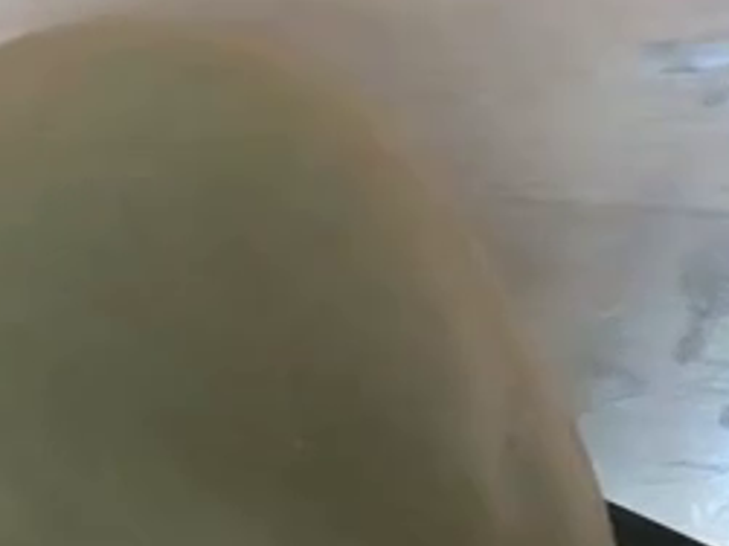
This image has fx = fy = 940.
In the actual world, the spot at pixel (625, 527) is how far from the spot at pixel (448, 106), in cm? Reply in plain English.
The estimated distance from the spot at pixel (448, 106) to the spot at pixel (625, 527) is 4.3 cm.
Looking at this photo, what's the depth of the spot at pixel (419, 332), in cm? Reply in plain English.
The spot at pixel (419, 332) is at a depth of 6.3 cm.
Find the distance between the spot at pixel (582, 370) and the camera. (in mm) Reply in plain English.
The camera is separated from the spot at pixel (582, 370) by 98 mm.
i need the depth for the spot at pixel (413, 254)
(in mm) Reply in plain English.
The spot at pixel (413, 254) appears at a camera distance of 64 mm.
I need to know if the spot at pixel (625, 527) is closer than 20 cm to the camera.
Yes.
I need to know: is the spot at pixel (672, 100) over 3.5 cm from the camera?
Yes.
